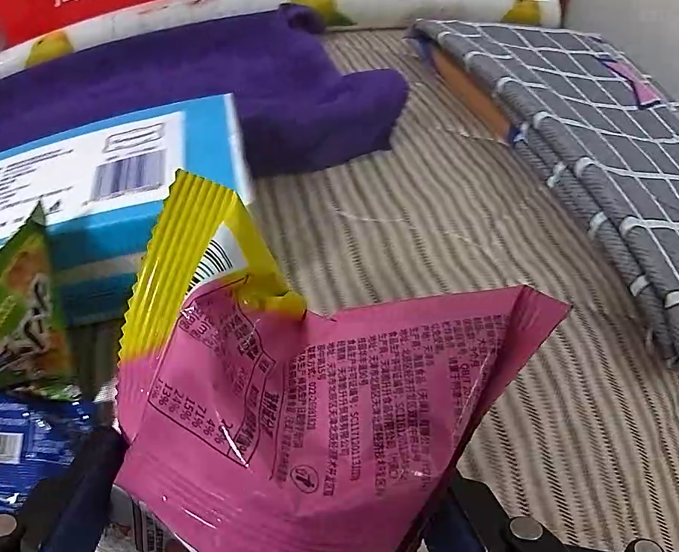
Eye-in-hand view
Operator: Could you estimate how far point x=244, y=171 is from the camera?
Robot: 17.1 cm
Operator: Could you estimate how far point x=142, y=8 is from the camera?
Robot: 34.4 cm
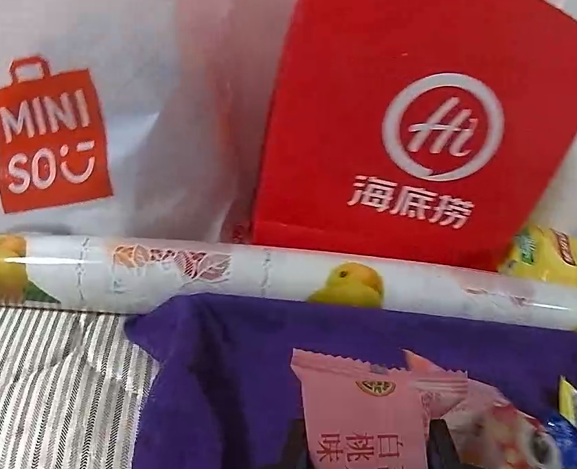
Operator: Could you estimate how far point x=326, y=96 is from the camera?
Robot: 26.1 cm
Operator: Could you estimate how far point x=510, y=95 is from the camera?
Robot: 25.1 cm
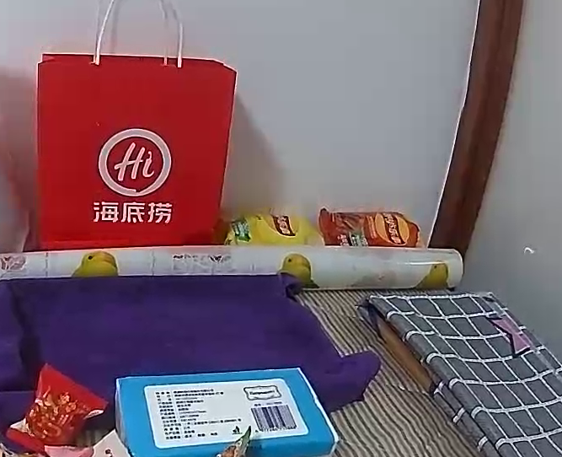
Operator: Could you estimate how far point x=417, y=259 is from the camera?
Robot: 75.3 cm
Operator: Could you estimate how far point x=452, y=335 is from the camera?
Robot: 60.6 cm
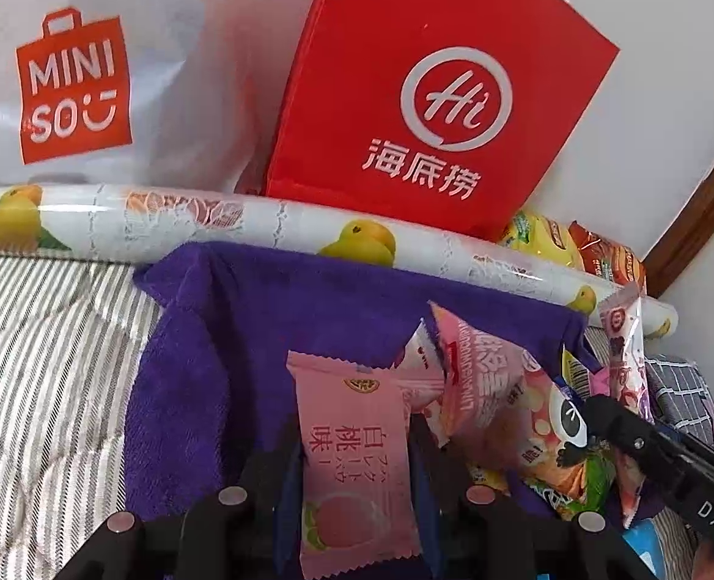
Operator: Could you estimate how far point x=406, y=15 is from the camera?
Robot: 19.1 cm
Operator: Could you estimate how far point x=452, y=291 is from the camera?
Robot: 28.1 cm
